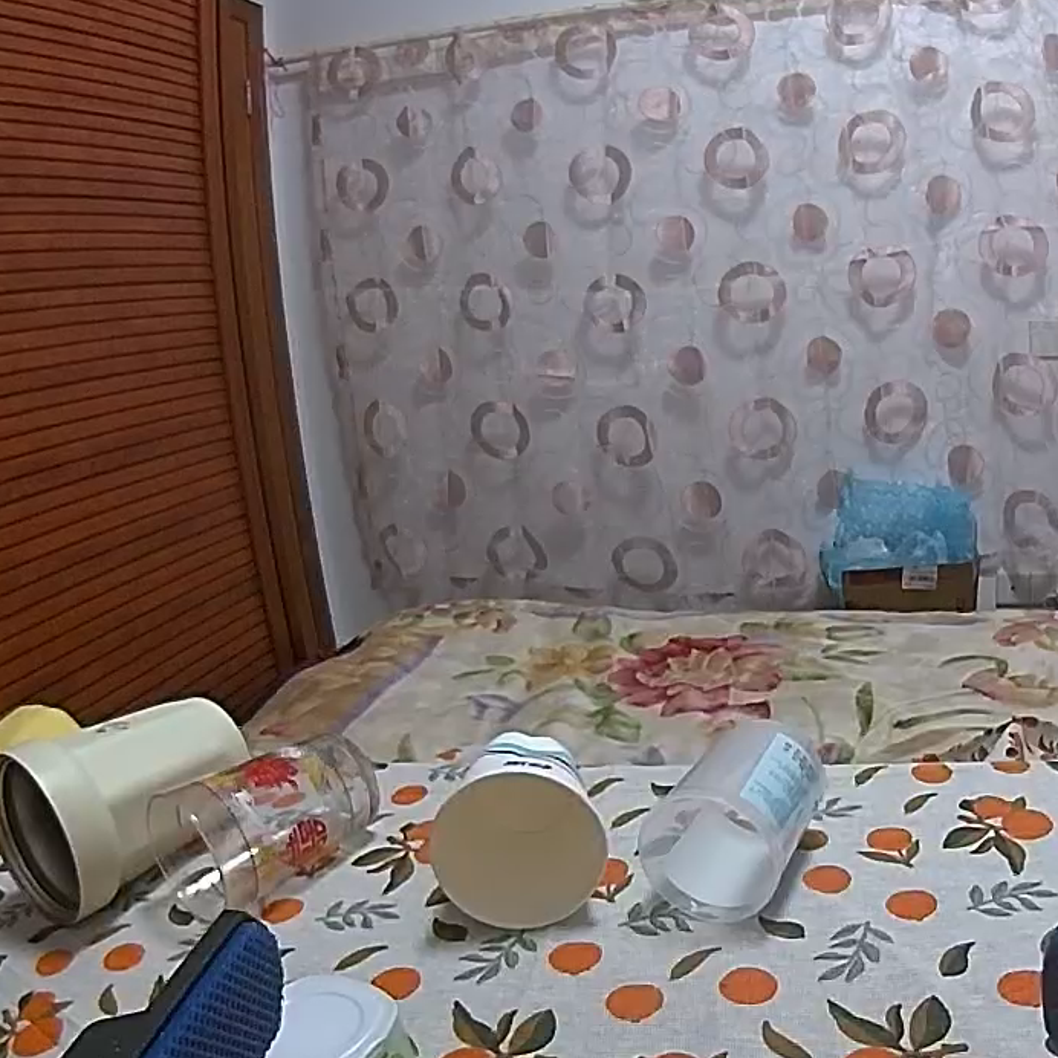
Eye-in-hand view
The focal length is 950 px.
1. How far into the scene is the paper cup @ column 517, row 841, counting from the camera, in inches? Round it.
15in
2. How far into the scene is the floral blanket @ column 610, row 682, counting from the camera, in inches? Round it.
54in
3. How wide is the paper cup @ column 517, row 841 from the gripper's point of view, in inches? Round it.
3in
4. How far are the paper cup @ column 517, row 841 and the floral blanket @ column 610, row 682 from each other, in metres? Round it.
1.01m
